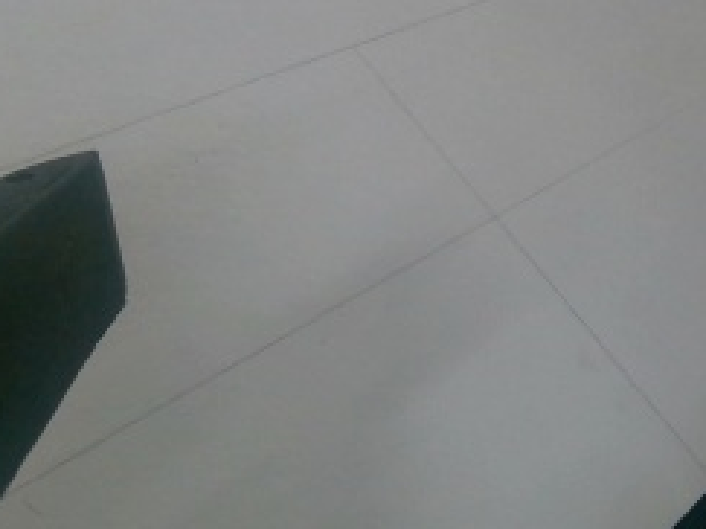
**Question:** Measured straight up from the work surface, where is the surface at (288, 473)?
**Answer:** approximately 0.0cm

